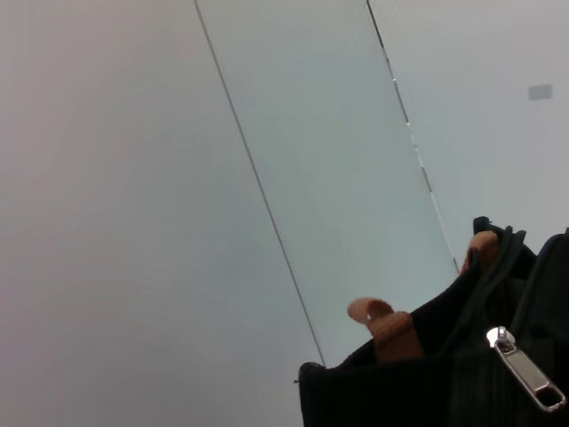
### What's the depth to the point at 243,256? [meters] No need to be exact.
0.56

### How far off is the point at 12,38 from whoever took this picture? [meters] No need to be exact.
0.42

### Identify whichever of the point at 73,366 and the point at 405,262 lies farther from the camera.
point at 405,262

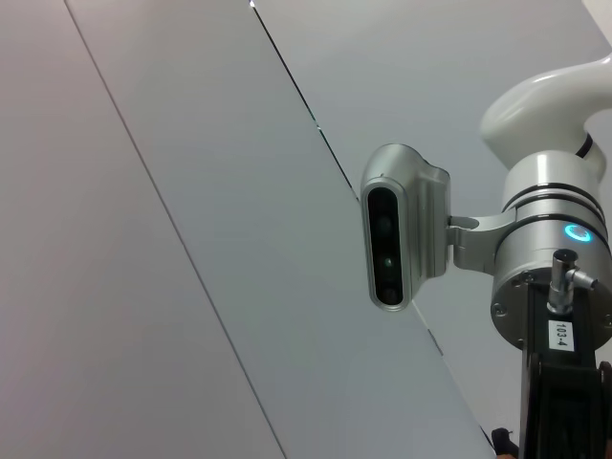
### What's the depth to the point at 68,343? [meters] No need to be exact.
0.46

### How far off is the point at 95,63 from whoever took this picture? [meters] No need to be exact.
0.62

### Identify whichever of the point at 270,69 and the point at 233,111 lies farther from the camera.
point at 270,69

